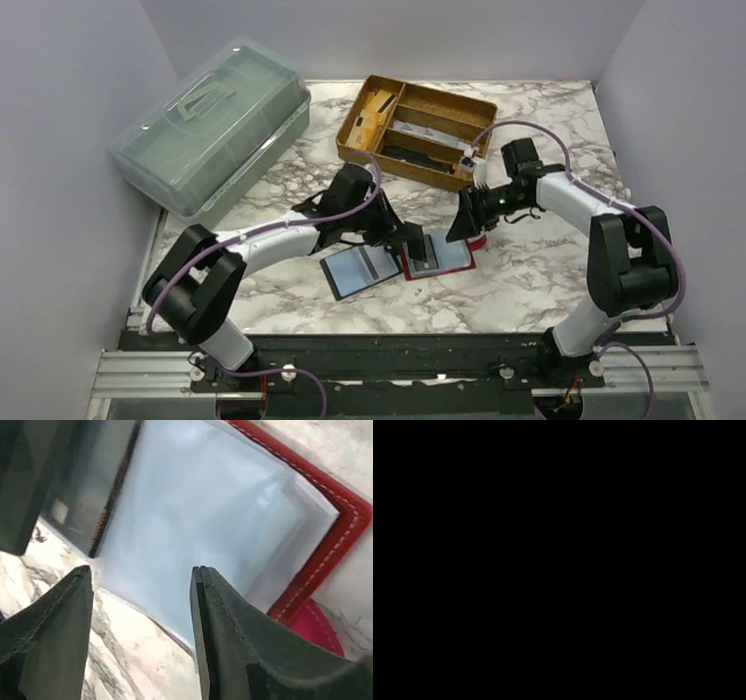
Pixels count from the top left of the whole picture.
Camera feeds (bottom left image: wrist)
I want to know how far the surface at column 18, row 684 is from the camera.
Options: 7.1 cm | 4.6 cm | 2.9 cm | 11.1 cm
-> 7.1 cm
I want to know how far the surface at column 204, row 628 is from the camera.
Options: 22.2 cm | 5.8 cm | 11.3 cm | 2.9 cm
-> 11.3 cm
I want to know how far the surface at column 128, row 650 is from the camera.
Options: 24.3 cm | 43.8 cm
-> 24.3 cm
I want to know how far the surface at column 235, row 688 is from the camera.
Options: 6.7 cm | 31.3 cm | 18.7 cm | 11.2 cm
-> 6.7 cm
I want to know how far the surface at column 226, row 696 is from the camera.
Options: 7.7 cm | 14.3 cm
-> 7.7 cm
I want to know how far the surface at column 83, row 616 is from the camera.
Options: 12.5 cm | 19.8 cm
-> 12.5 cm
